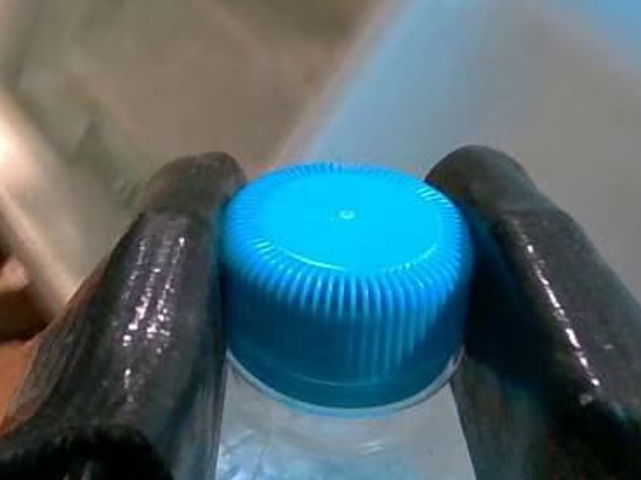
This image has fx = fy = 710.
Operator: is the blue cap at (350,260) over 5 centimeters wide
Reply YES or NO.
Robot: NO
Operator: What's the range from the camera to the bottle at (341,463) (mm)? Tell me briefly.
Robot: Looking through the camera, the bottle at (341,463) is about 77 millimeters away.
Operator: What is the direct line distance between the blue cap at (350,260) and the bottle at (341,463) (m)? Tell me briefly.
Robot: The straight-line distance between the blue cap at (350,260) and the bottle at (341,463) is 0.024 meters.
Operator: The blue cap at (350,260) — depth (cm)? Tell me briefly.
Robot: The depth of the blue cap at (350,260) is 7.2 centimeters.
